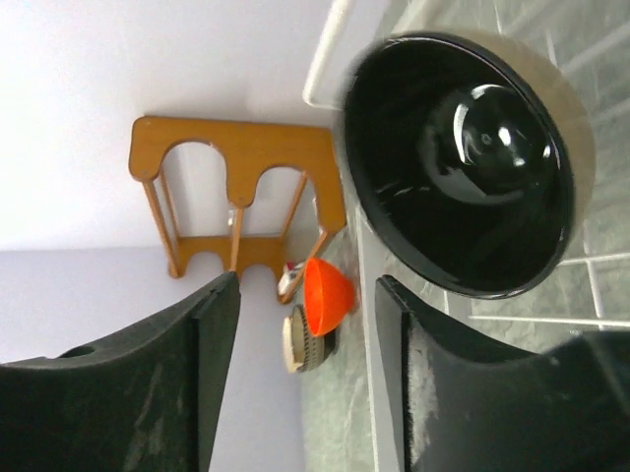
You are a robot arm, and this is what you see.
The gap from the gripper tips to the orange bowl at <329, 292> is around 374 millimetres.
